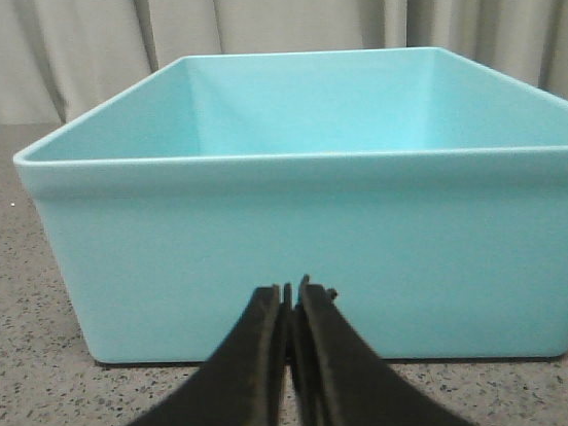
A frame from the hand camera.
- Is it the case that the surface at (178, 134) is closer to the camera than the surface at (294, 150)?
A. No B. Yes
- B
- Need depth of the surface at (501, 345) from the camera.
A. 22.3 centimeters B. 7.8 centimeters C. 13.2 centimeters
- A
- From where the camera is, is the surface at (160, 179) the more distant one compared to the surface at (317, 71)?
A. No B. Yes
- A
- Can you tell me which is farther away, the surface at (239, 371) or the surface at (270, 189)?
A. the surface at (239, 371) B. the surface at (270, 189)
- B
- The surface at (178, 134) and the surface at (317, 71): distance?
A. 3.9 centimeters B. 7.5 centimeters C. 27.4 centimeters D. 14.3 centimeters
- D
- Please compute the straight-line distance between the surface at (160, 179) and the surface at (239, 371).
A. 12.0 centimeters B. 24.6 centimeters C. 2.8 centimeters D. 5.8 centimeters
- A
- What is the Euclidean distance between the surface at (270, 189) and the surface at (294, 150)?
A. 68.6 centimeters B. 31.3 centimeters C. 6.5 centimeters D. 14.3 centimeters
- B
